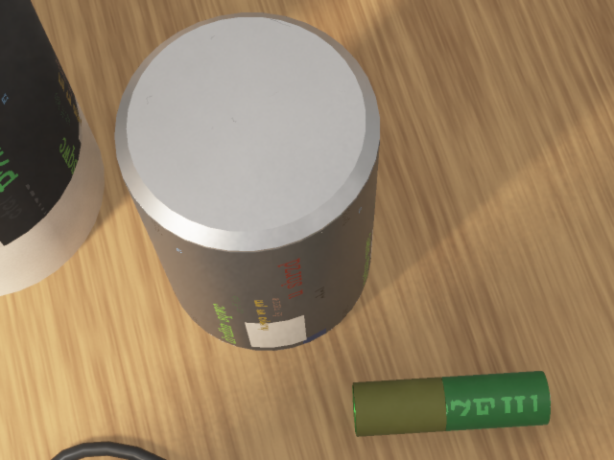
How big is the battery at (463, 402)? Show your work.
Real size ≈ 6.5 cm
Opposite edges: (353, 409), (550, 397)
Size in the image = √((550 − 353)² + (409 − 397)²) = 197 px
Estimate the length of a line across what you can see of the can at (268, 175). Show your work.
Real size ≈ 7.3 cm
Opposite edges: (147, 229), (379, 126)
Size in the image = √((379 − 147)² + (229 − 126)²) = 254 px
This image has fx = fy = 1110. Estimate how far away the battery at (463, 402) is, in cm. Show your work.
Distance from the camera = focal length × real size ÷ size in the image = 1110 × 6.5 ÷ 197 = 36.6 cm
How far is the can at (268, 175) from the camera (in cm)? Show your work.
Distance from the camera = focal length × real size ÷ size in the image = 1110 × 7.3 ÷ 254 = 31.9 cm
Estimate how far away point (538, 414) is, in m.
0.370
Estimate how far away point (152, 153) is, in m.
0.303
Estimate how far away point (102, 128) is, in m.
0.430
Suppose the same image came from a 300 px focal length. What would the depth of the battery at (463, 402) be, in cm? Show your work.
Distance from the camera = focal length × real size ÷ size in the image = 300 × 6.5 ÷ 197 = 9.9 cm
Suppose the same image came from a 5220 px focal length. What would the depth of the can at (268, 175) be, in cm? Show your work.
Distance from the camera = focal length × real size ÷ size in the image = 5220 × 7.3 ÷ 254 = 150.0 cm
